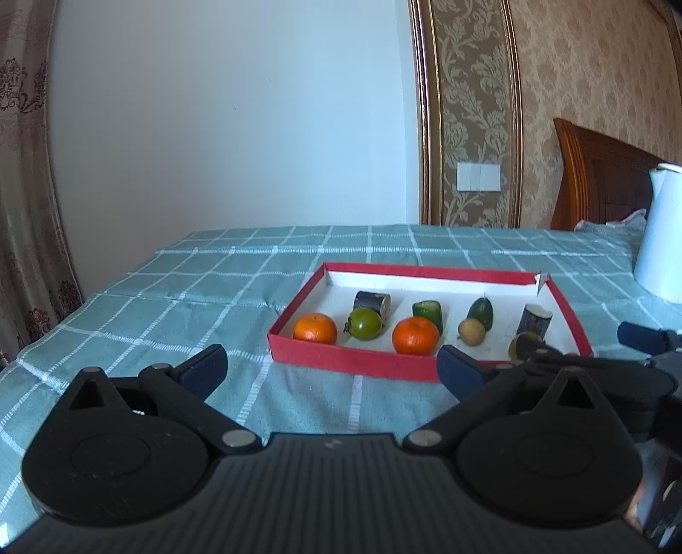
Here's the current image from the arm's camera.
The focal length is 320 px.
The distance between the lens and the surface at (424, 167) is 85.8 centimeters.
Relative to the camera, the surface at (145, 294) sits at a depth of 44.2 centimeters.
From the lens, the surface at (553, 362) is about 12.3 centimeters away.
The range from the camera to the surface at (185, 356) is 30.6 centimeters.
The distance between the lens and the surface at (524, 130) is 91.4 centimeters.
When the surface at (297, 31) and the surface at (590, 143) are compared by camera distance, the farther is the surface at (590, 143).
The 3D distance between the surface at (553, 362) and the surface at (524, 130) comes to 112.4 centimeters.
